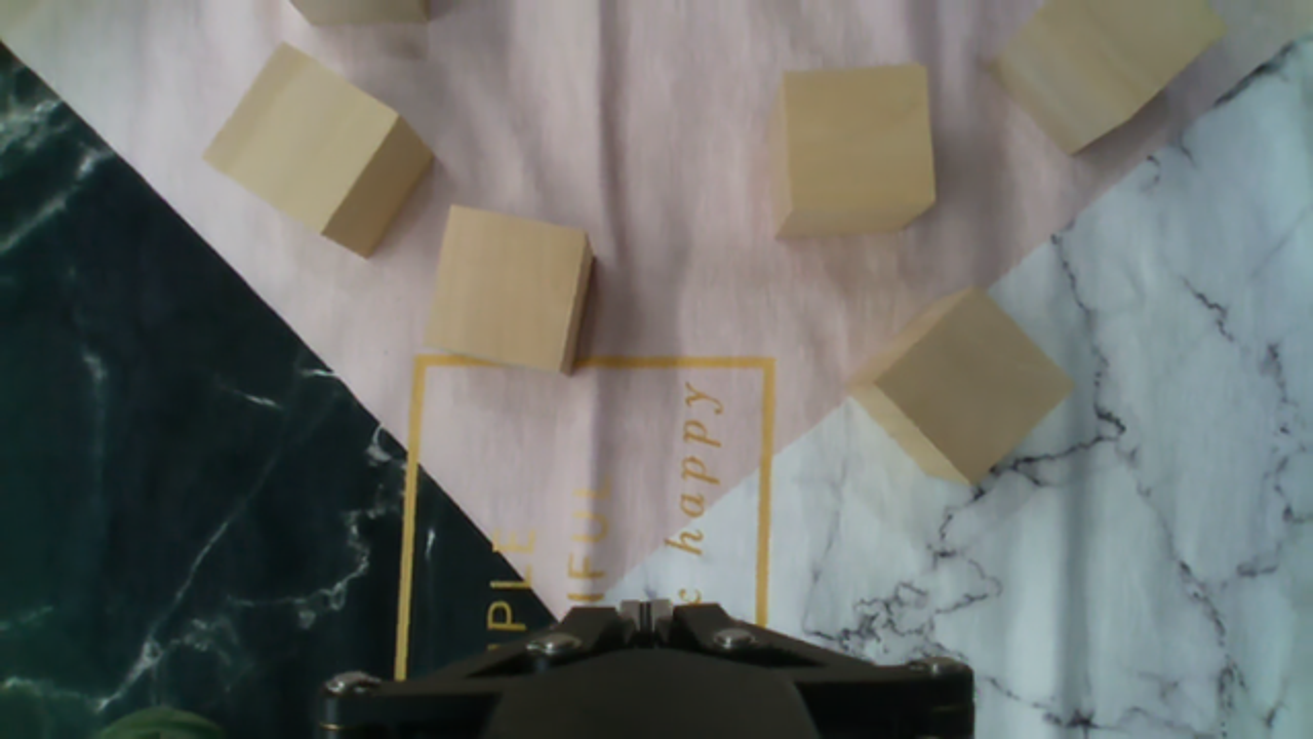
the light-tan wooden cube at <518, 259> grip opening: 61 millimetres
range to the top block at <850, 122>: 389 millimetres
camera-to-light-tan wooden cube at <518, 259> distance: 385 millimetres
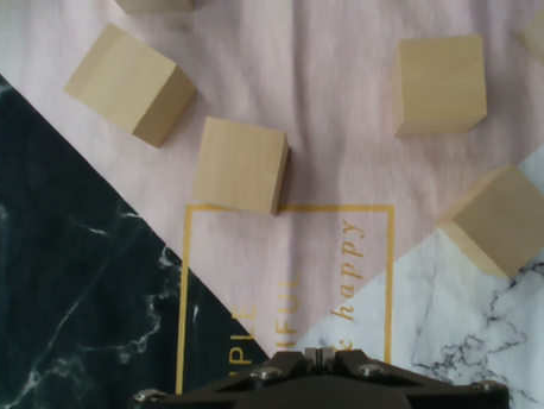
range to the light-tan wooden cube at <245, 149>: 384 millimetres
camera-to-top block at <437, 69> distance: 388 millimetres
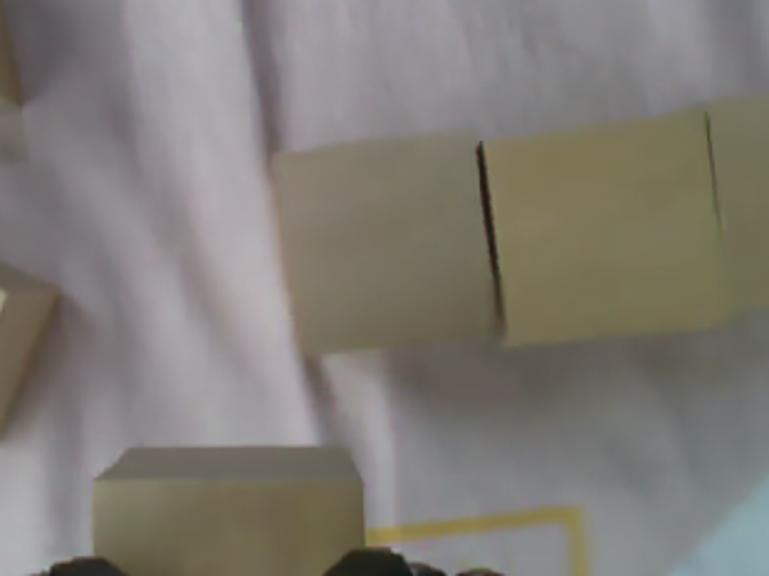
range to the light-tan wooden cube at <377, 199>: 321 millimetres
